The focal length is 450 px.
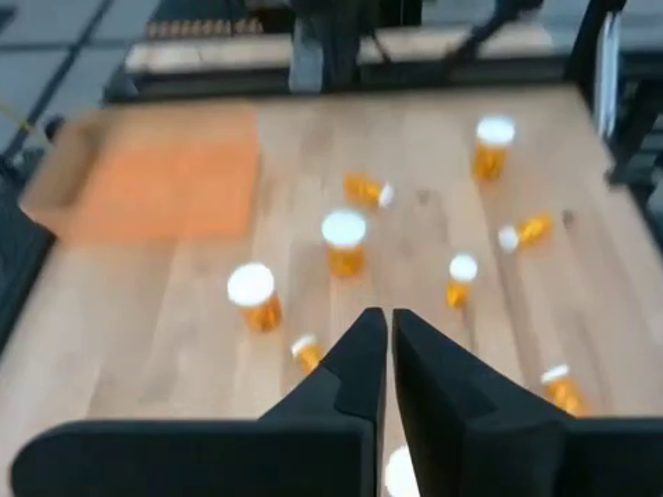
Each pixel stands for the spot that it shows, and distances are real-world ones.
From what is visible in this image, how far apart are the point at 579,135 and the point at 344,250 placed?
0.40 metres

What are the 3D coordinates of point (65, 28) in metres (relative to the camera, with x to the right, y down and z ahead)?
(-1.508, -1.252, 2.589)

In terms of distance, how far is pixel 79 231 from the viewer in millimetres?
541

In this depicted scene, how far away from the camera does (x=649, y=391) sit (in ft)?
1.31

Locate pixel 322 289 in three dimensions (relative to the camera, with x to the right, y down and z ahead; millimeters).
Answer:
(-9, 45, 497)

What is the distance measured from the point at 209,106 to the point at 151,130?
0.10 metres

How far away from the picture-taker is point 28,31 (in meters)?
2.60

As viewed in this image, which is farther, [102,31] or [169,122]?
[102,31]

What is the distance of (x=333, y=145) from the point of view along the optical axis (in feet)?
2.07

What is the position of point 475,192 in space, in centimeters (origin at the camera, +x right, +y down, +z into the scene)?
(18.4, -7.1, 56.1)

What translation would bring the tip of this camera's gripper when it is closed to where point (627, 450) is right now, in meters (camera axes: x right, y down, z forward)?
(0.009, -0.004, -0.075)

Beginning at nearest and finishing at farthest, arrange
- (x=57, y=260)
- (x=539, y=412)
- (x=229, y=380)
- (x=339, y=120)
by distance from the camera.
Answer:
(x=539, y=412) < (x=229, y=380) < (x=57, y=260) < (x=339, y=120)

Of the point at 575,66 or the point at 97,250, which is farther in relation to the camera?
the point at 575,66

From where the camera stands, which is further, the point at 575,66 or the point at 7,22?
the point at 7,22

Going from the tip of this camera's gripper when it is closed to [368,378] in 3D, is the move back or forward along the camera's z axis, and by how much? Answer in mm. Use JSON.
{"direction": "back", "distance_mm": 39}

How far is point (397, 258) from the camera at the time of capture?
51.3 cm

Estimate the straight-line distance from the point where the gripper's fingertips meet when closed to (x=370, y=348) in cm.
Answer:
2.8

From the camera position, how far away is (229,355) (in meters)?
0.46

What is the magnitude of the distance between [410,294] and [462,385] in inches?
16.64

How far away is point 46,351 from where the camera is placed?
1.568ft

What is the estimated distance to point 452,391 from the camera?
2.57 inches

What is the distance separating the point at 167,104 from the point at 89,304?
349mm

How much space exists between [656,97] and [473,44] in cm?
31.3

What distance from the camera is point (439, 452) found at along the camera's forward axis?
6.9cm

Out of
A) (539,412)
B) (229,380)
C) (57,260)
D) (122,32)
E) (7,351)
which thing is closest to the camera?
(539,412)

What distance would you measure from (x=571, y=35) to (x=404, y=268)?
0.55 metres

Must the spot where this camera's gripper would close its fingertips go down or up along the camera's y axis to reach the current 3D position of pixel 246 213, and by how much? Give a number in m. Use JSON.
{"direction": "up", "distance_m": 0.064}
